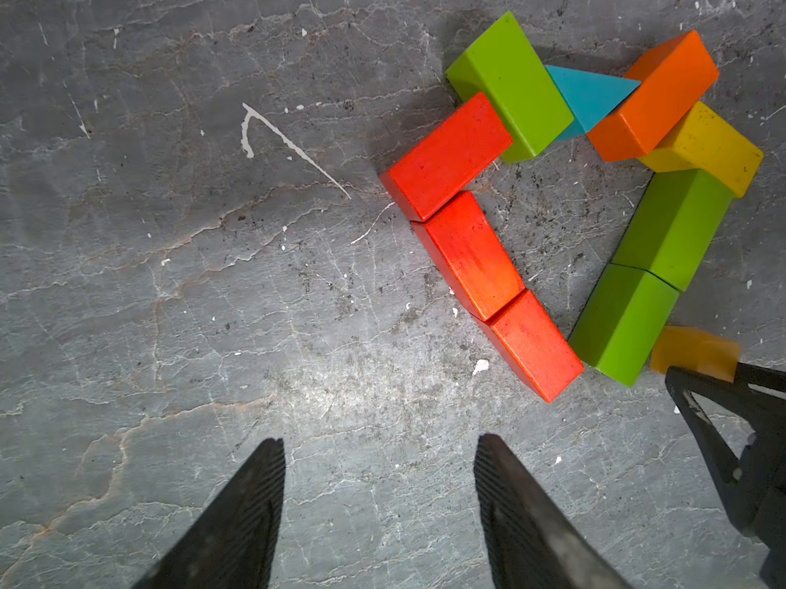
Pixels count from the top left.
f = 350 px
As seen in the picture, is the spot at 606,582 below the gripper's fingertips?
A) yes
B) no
A

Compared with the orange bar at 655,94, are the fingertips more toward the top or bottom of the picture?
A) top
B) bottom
B

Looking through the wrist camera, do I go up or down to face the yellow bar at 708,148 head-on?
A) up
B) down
A

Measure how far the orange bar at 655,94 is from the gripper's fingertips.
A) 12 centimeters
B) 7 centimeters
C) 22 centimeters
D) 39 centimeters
C

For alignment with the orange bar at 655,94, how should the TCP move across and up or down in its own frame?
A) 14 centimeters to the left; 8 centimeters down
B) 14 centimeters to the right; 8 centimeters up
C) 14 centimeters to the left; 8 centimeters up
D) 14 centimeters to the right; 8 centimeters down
B

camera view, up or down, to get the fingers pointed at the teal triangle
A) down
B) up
B

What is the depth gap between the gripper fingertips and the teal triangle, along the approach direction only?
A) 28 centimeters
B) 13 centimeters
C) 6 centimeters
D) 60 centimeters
B

